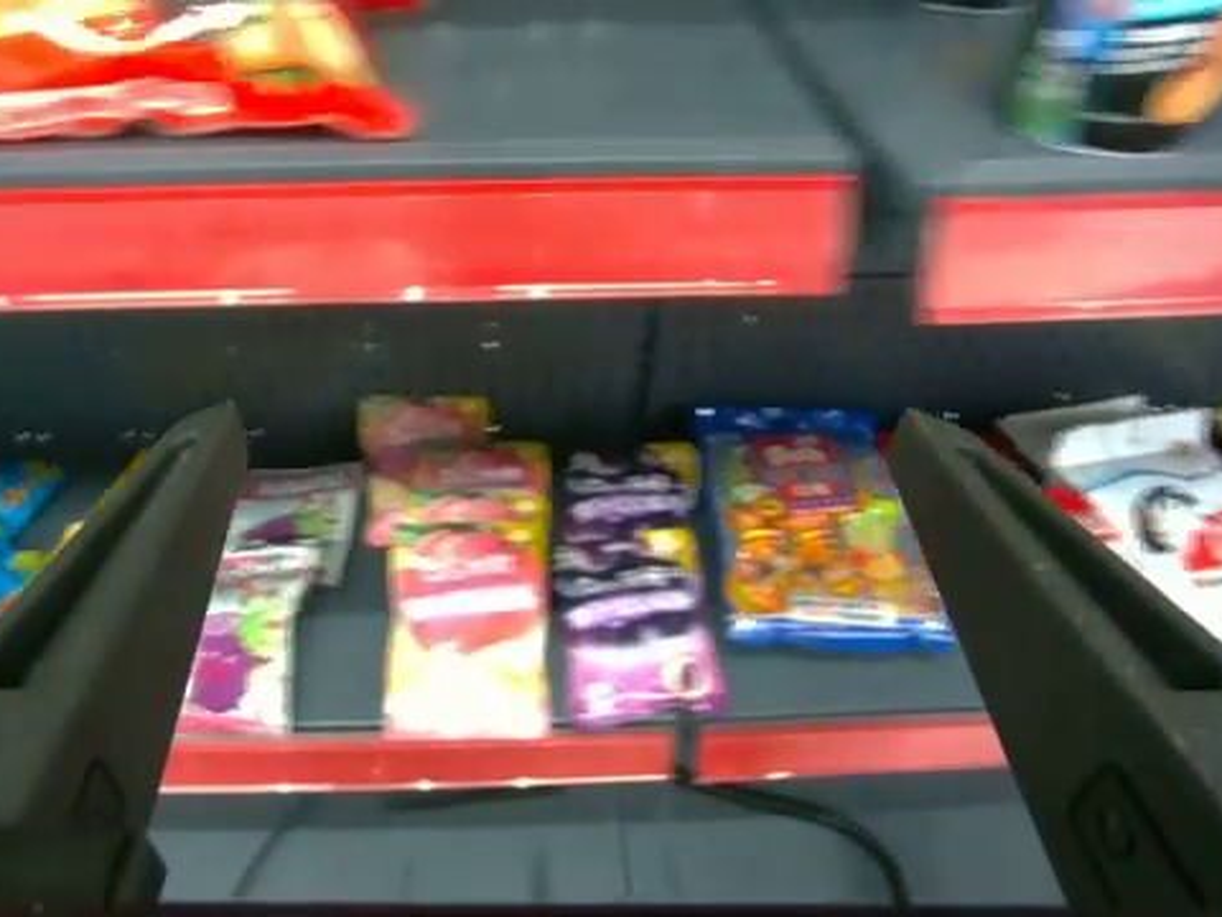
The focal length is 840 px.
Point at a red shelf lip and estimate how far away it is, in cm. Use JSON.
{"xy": [1164, 253], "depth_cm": 27.2}
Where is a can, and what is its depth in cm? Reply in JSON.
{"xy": [1131, 64], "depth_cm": 25.9}
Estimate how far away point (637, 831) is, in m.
0.913
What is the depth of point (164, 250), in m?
0.279
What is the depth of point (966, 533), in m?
0.105
